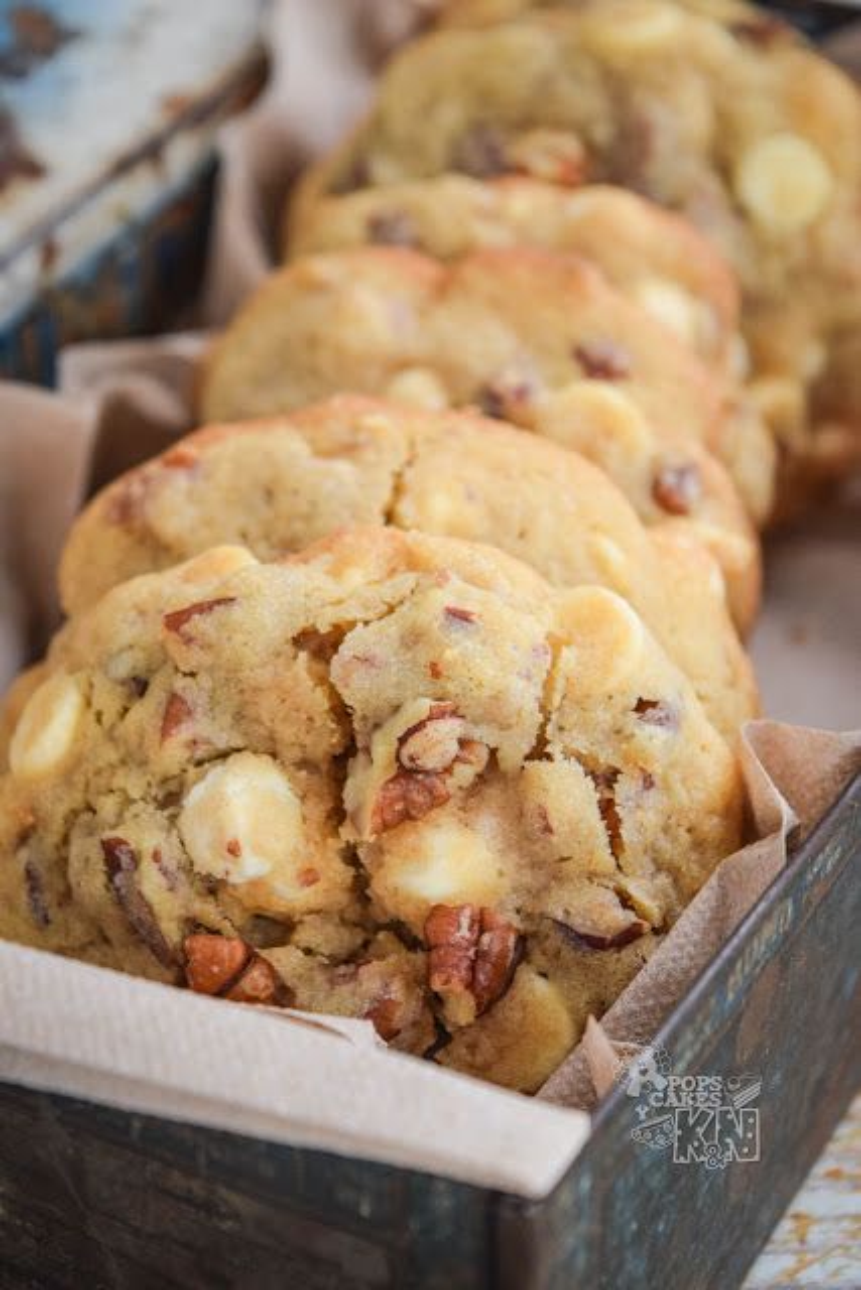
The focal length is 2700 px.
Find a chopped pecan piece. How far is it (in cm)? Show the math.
Location: (134, 897)
Edges: (107, 839), (166, 966)
Apparent size = √((166 − 107)² + (966 − 839)²) = 140 px
Real size ≈ 1.6 cm
Depth = focal length × real size ÷ apparent size = 2700 × 1.6 ÷ 140 = 30.9 cm
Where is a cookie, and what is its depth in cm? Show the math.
Location: (412, 492)
Edges: (109, 486), (714, 571)
Apparent size = √((714 − 109)² + (571 − 486)²) = 611 px
Real size ≈ 8.0 cm
Depth = focal length × real size ÷ apparent size = 2700 × 8.0 ÷ 611 = 35.4 cm
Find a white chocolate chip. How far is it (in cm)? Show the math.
Location: (242, 821)
Edges: (232, 756), (253, 879)
Apparent size = √((253 − 232)² + (879 − 756)²) = 125 px
Real size ≈ 1.4 cm
Depth = focal length × real size ÷ apparent size = 2700 × 1.4 ÷ 125 = 30.2 cm
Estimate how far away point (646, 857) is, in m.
0.320
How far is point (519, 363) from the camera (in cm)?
39.2
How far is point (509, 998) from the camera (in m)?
0.311
